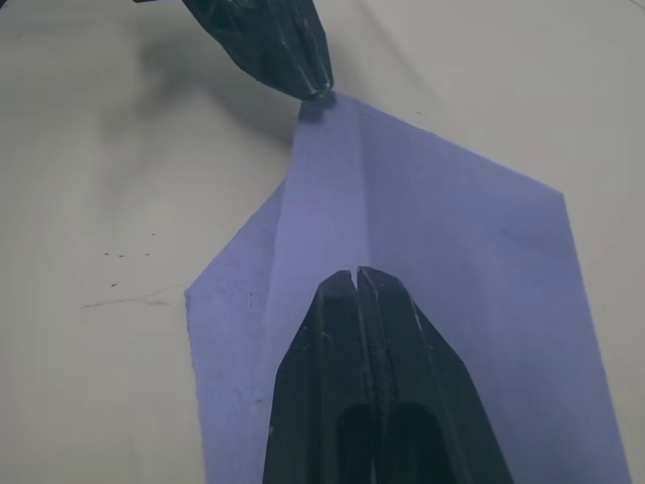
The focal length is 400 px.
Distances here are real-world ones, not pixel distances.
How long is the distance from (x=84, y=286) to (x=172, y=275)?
25 millimetres

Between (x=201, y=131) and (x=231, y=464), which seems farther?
(x=201, y=131)

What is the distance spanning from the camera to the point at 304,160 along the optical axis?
13.2 centimetres

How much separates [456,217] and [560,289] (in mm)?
40

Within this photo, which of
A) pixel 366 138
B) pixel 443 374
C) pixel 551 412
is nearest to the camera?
pixel 443 374

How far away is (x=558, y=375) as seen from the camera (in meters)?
0.11

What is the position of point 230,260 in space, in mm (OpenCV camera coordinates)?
(-27, 6, 113)

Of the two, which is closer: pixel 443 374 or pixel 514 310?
pixel 443 374

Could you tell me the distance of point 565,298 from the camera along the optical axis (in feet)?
0.41

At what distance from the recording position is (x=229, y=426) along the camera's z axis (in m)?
0.09

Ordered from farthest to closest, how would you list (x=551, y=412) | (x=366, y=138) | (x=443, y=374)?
(x=366, y=138)
(x=551, y=412)
(x=443, y=374)

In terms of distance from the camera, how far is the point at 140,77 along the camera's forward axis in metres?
0.16

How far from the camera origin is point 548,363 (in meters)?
0.11

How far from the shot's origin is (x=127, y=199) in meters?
0.13

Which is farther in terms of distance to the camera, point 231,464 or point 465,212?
point 465,212

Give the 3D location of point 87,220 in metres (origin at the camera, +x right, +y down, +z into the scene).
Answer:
(-0.074, -0.006, 0.123)

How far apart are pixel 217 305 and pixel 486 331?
76 millimetres

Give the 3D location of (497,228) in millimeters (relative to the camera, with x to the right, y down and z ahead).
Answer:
(60, -3, 135)

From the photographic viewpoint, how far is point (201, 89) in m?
0.15

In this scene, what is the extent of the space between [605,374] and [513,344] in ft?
0.09

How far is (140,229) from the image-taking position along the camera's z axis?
0.401 ft

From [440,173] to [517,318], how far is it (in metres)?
0.06
